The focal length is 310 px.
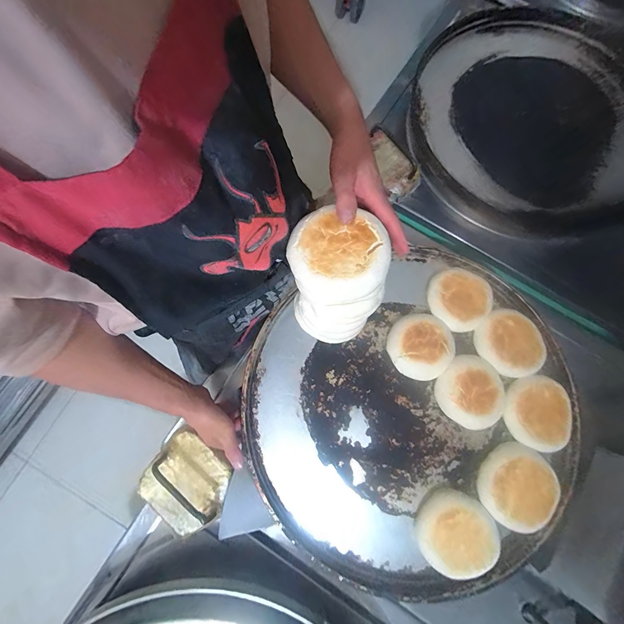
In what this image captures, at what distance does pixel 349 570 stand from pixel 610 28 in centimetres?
140.0

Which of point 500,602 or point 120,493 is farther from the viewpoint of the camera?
point 120,493

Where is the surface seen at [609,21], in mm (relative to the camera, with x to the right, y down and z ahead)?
(784, -766, 825)

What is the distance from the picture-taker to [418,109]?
731mm

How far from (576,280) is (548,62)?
555mm

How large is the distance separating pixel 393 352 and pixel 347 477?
225mm

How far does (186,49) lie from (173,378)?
1.227 feet

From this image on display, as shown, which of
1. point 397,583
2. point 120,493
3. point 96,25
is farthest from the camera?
point 120,493

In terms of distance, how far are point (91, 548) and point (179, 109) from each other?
5.702 ft

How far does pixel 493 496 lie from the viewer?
0.48m

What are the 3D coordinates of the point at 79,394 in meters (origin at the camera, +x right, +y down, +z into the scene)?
(-1.131, 0.400, 1.521)

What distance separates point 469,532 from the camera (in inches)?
18.24

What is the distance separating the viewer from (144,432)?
5.292 ft

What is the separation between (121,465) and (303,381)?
4.565ft

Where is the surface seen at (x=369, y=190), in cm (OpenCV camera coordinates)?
(6.9, -14.7, 38.0)

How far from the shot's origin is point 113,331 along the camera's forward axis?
1.210 feet

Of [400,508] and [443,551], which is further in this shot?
[400,508]

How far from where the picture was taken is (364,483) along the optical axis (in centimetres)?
52.1

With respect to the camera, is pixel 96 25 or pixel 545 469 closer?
pixel 96 25

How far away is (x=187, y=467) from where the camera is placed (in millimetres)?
530

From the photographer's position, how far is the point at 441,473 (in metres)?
0.53

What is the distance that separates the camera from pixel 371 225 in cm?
36.8

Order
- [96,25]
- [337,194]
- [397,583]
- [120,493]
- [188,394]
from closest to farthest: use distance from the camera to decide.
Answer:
[96,25]
[337,194]
[188,394]
[397,583]
[120,493]
